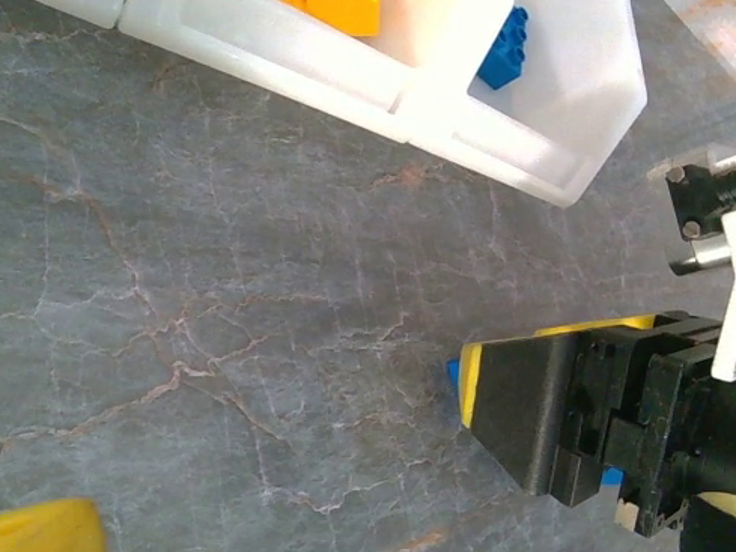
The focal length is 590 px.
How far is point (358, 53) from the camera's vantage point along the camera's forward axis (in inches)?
8.86

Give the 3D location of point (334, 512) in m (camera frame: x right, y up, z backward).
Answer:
(-0.013, -0.090, -0.220)

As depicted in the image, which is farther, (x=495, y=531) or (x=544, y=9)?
(x=544, y=9)

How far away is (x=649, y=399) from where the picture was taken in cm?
17.4

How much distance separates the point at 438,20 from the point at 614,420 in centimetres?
16.5

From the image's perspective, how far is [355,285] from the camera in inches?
10.04

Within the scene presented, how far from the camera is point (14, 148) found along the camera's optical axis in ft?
0.605

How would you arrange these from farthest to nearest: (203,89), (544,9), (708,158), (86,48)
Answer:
(544,9) → (203,89) → (86,48) → (708,158)

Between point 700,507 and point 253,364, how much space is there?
0.521 feet

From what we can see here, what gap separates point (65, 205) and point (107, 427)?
0.233 ft

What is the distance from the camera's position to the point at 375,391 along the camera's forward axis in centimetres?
24.7

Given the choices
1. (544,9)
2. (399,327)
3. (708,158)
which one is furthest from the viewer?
(544,9)

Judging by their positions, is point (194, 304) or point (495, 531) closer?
point (194, 304)

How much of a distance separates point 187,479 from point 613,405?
13.9 cm

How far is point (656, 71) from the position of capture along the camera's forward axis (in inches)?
21.32

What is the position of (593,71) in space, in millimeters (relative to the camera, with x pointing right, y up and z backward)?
(121, 109, -319)

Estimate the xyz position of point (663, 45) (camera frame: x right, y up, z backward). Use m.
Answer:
(0.283, 0.220, -0.569)

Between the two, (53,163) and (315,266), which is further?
(315,266)

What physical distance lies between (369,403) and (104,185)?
0.129 metres

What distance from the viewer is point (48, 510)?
0.275 ft

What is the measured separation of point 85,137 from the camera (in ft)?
0.652

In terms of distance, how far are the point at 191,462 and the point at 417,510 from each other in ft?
0.334

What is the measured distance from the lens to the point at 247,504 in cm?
20.0
